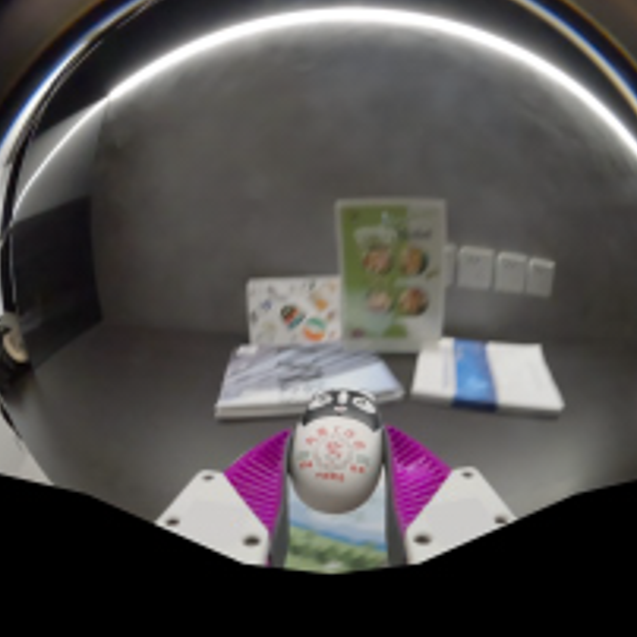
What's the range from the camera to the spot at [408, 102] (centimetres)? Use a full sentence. In this image, the depth of the spot at [408, 102] is roughly 45.5 cm.
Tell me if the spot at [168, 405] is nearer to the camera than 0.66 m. yes
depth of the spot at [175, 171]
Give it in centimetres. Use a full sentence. Measured from the camera, the spot at [175, 171] is 59.6 cm away.
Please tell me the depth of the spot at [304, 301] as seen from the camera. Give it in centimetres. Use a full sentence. The spot at [304, 301] sits 62.6 cm from the camera.
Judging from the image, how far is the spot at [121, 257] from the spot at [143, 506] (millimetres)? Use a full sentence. The spot at [121, 257] and the spot at [143, 506] sit about 781 mm from each other.
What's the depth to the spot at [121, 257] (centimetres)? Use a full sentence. Relative to the camera, the spot at [121, 257] sits at a depth of 71.2 cm.
